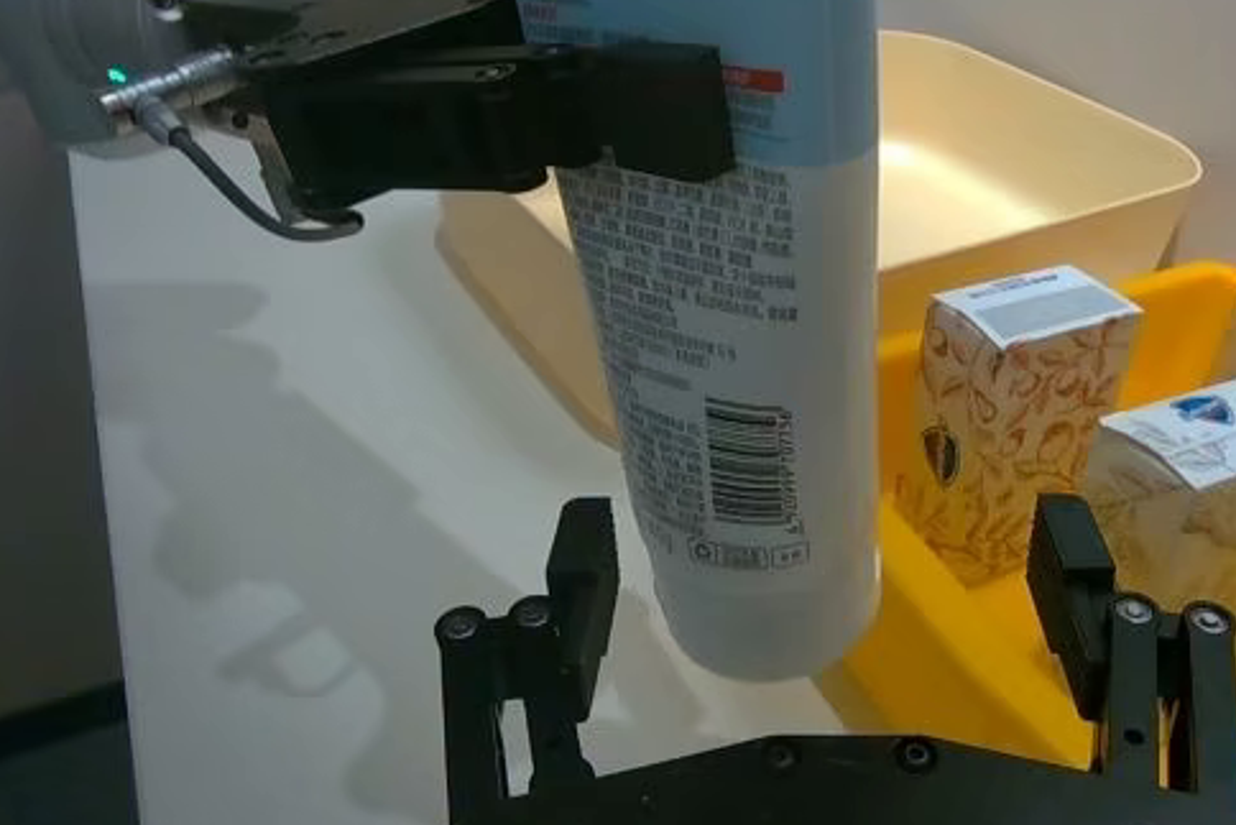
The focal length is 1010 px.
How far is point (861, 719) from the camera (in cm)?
30.1
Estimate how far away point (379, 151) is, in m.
0.151
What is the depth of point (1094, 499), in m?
0.272
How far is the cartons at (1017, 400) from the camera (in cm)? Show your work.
True size ≈ 10.7 cm
Endpoints: (985, 583), (1040, 271)
Apparent size = √((1040 − 985)² + (583 − 271)²) = 317 px
Distance = focal length × true size ÷ apparent size = 1010 × 10.7 ÷ 317 = 34.1 cm
